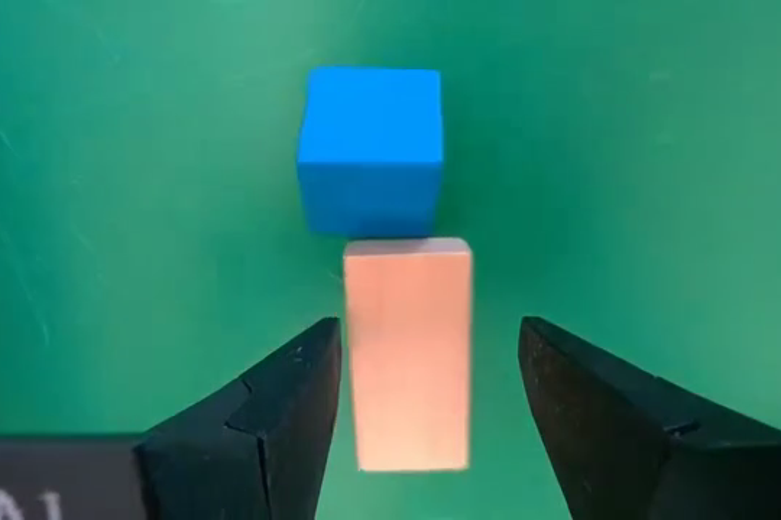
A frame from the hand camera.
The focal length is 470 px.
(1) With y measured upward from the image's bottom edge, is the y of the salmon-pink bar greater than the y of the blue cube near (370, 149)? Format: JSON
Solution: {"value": "no"}
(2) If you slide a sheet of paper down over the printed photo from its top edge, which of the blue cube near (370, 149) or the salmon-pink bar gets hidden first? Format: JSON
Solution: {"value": "the blue cube"}
